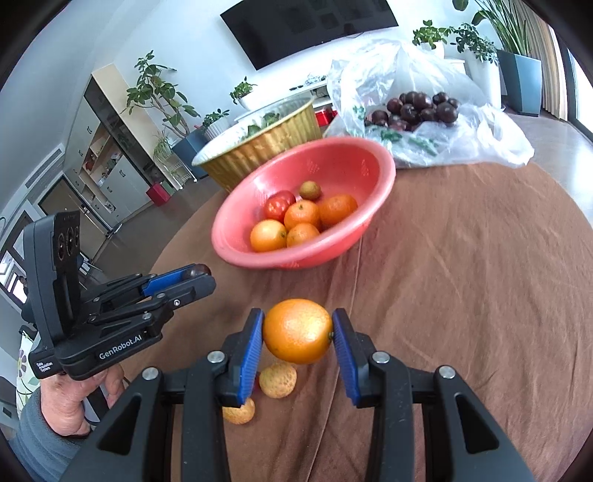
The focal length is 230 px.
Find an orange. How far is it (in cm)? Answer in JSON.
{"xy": [297, 327], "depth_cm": 10.3}
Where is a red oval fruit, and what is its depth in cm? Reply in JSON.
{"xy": [274, 208], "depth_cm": 24.4}
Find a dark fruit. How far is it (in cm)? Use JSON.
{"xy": [447, 114], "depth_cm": 20.0}
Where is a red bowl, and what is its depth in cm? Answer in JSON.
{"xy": [355, 166], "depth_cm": 24.1}
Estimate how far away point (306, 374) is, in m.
0.152
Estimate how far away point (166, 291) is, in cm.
15.3
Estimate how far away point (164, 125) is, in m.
1.948
